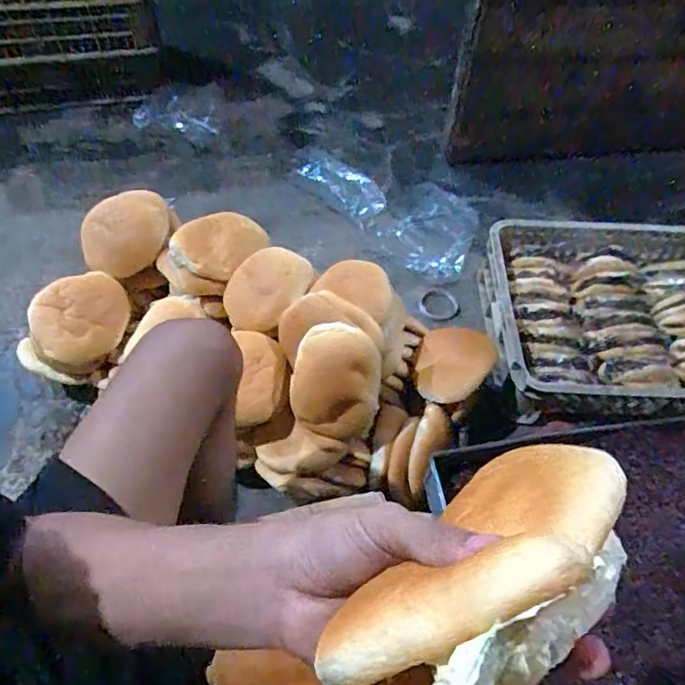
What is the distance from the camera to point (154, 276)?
1.08 m

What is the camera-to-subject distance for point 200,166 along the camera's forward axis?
1746 mm

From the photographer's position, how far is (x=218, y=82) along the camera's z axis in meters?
1.58

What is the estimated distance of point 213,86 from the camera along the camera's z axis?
63.19 inches

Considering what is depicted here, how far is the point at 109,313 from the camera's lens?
93.5 cm

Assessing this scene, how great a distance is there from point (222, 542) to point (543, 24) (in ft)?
4.42

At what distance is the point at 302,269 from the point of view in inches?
38.32

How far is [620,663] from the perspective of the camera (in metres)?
0.52

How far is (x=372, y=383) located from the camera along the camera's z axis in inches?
30.83

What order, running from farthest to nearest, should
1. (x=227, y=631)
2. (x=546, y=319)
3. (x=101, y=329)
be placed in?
(x=546, y=319) → (x=101, y=329) → (x=227, y=631)

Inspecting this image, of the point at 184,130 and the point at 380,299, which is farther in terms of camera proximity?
the point at 184,130

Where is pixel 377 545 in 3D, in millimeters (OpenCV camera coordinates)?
(14, 83, 216)

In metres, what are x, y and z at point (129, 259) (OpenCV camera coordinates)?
(-0.421, -0.165, 1.055)

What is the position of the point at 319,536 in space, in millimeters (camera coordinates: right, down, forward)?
(-10, 85, 232)

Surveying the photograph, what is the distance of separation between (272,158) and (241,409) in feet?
3.48

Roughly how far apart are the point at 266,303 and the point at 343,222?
0.48 m

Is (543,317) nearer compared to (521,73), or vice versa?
(543,317)

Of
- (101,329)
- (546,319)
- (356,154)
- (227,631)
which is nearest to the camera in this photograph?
(227,631)

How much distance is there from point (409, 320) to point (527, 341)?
250 mm

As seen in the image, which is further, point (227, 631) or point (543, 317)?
point (543, 317)

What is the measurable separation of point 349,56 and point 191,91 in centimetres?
47.5

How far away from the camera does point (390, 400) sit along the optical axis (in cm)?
97.4

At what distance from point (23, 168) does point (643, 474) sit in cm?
175.0
